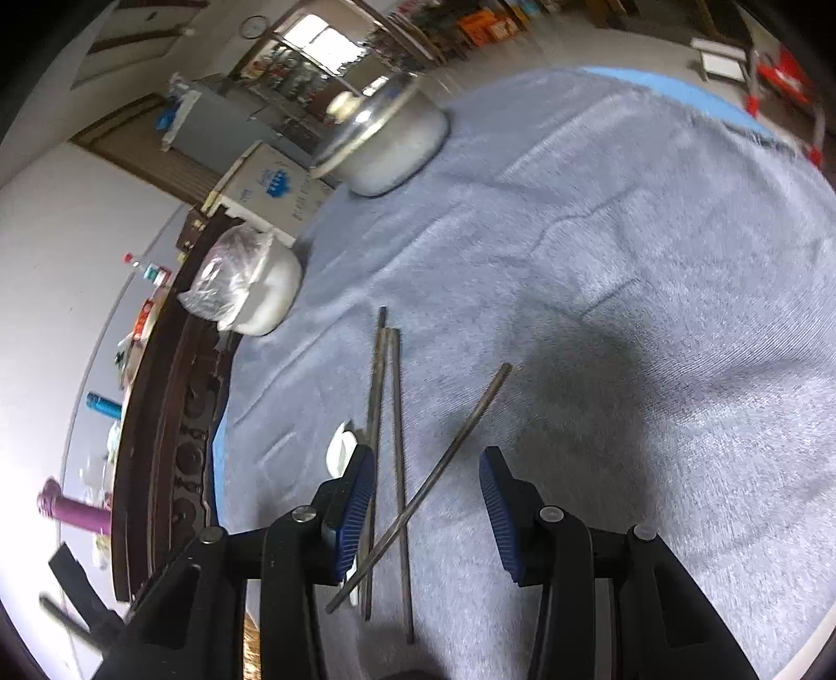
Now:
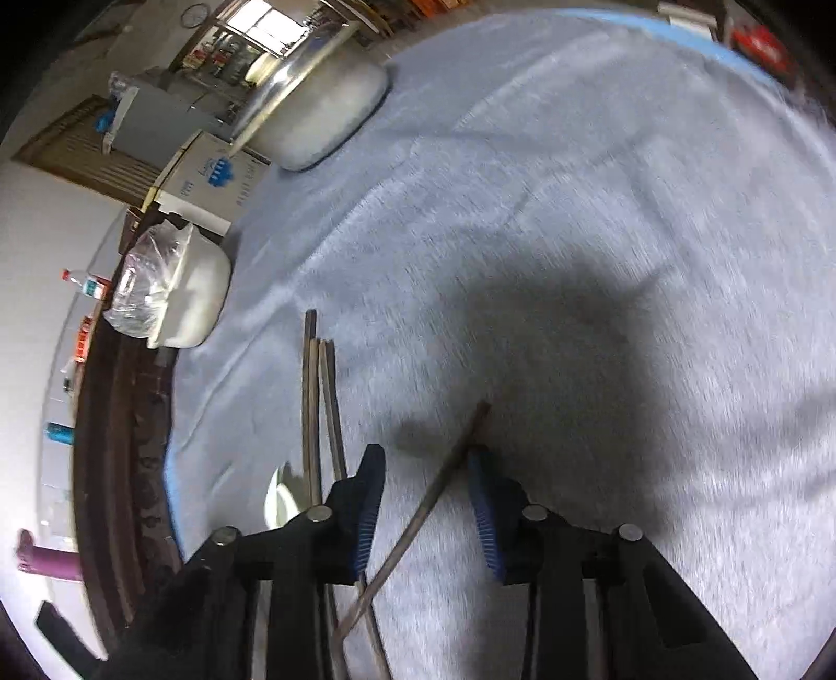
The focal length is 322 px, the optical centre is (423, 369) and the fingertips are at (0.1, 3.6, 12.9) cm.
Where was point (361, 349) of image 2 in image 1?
[422, 335]
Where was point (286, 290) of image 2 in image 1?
[360, 292]
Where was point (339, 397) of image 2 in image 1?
[402, 368]
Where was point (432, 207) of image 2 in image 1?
[479, 240]
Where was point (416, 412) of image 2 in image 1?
[460, 378]
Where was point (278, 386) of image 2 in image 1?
[348, 364]
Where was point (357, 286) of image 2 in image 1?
[421, 292]
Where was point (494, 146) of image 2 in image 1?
[525, 197]
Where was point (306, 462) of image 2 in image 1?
[370, 416]
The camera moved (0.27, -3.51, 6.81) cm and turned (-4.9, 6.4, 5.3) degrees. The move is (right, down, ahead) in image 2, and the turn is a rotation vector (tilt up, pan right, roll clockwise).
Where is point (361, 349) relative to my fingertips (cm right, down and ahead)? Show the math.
Match in image 1: (422, 335)
Lens distortion: small
With the camera's turn undone = (422, 335) rotated by (4.9, -6.4, -5.3) degrees = (381, 308)
Shift in y = 308 - 349 = -41 px
Pixels from centre = 308 - 369 = -61 px
Depth = (focal length * move down - pixels from centre * move ahead) / shift = (322 * (-3.51) - (-61) * 6.81) / (-41) = (-1130.22 - (-415.41)) / (-41) = -714.81 / (-41) = 17.4 cm
Right of the camera = (x - centre x) * depth / focal length = (361 - 423) * 17.4 / 322 = -3.4 cm
Down from the camera = (y - centre y) * depth / focal length = (349 - 369) * 17.4 / 322 = -1.1 cm
From the fingertips = (right, down, depth) - fingertips = (-3.4, -1.1, 17.4) - (0.1, 3.6, 12.9) = (-3.5, -4.7, 4.5) cm
Between the fingers? no
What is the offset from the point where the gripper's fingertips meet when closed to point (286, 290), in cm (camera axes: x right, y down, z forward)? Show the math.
Match in image 1: (360, 292)
Lens distortion: too large to triangulate
Depth: about 24.8 cm
Right of the camera: about -11.6 cm
Down from the camera: about -6.7 cm
From the fingertips = (right, down, depth) - fingertips = (-11.6, -6.7, 24.8) - (0.1, 3.6, 12.9) = (-11.7, -10.3, 11.9) cm
Between the fingers? no
